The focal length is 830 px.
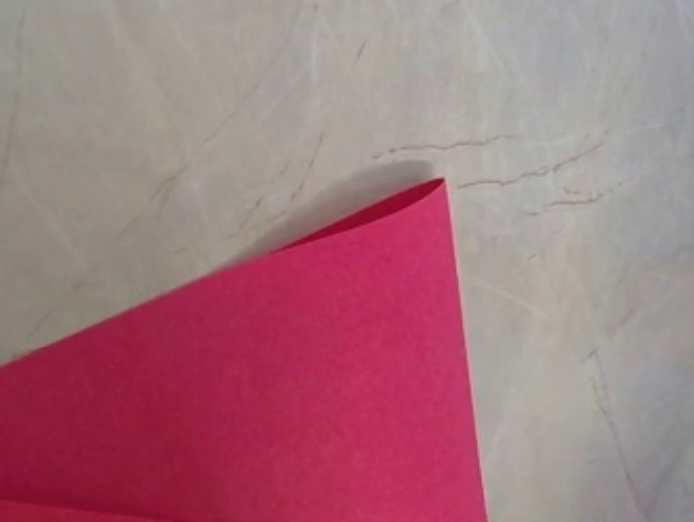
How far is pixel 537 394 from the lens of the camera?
0.12m

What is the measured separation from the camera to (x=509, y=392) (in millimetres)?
116

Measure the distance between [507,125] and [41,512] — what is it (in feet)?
0.23

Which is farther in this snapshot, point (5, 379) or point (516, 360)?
point (516, 360)

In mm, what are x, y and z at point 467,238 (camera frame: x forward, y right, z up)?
(104, 14, 2)

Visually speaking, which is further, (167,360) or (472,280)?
(472,280)

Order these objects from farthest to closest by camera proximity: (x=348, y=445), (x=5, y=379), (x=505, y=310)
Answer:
(x=505, y=310) > (x=348, y=445) > (x=5, y=379)

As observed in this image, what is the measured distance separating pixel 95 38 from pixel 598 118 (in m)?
0.07

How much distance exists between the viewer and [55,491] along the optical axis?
0.07 m

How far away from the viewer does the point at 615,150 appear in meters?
0.12

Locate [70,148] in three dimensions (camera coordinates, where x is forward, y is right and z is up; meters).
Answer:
(0.068, -0.023, 0.009)

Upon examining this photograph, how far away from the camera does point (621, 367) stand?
13.5 cm

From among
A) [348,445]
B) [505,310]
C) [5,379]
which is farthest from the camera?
[505,310]

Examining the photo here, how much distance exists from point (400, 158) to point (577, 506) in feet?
0.23

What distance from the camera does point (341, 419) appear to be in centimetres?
9.1

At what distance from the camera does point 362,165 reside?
0.09m

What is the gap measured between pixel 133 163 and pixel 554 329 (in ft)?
0.23

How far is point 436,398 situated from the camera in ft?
0.33

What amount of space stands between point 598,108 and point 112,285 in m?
0.07

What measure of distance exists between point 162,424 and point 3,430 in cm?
1.5

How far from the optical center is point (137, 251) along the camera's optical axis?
0.07 metres

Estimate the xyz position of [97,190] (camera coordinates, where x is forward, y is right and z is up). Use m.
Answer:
(0.070, -0.021, 0.006)

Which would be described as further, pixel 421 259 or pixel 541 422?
pixel 541 422
